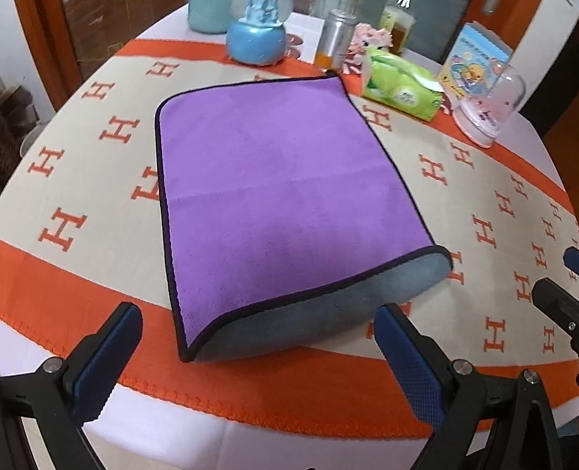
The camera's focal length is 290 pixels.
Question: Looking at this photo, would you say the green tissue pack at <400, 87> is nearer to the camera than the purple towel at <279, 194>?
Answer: No

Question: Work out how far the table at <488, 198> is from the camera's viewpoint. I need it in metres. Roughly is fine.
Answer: 0.39 metres

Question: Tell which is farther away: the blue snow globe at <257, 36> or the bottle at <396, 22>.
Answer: The bottle

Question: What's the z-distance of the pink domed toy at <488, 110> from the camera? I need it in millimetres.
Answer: 418 millimetres

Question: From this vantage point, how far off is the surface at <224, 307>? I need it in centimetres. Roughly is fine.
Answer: 23 centimetres

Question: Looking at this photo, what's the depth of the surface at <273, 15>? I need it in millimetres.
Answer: 350 millimetres

